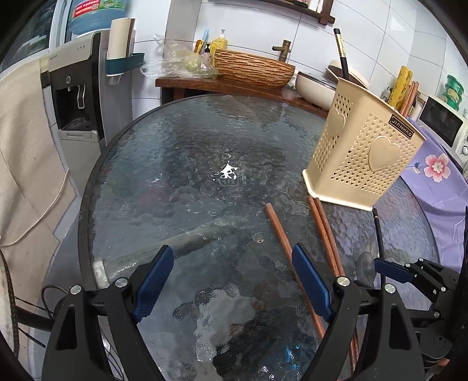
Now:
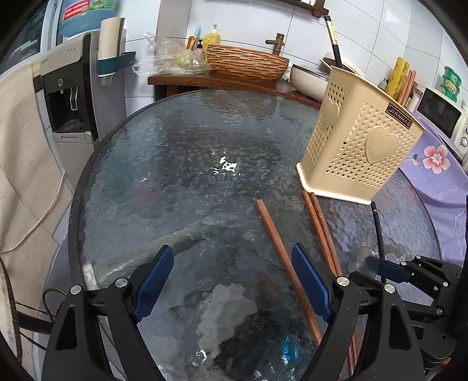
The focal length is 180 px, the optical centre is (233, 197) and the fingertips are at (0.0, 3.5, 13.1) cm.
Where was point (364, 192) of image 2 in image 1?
[366, 199]
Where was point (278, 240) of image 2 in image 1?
[286, 242]
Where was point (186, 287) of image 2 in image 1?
[198, 284]
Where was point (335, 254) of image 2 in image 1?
[338, 257]
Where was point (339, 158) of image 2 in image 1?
[343, 166]
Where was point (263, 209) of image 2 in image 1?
[272, 212]
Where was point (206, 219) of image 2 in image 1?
[217, 220]
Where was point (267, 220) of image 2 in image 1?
[275, 223]
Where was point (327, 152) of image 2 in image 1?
[332, 160]
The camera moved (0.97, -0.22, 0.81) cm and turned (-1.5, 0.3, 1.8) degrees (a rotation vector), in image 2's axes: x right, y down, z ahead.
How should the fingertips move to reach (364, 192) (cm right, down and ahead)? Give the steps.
In image 1: (366, 199)
Lens distortion: too large to triangulate
Estimated depth: about 21.0 cm
Right of the camera: about 18.9 cm
Down from the camera: about -0.7 cm
From the fingertips = (right, down, depth) - fingertips = (18.9, -0.7, 21.0) - (0.0, 3.5, 13.1) = (18.9, -4.2, 7.9) cm
Would the fingertips close on that exact spot? no
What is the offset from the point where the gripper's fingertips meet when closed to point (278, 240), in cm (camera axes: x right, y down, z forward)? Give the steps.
In image 1: (286, 242)
Lens distortion: small
With the camera's turn undone = (286, 242) rotated by (1.5, -0.3, -1.8) degrees = (286, 235)
Parallax in x = 286 - 278 = 8 px, too small to triangulate
Estimated depth: about 15.7 cm
Right of the camera: about 4.1 cm
Down from the camera: about 3.9 cm
From the fingertips = (right, down, depth) - fingertips = (4.1, 3.9, 15.7) - (0.0, 3.5, 13.1) = (4.1, 0.4, 2.6) cm
Would the fingertips close on that exact spot? no
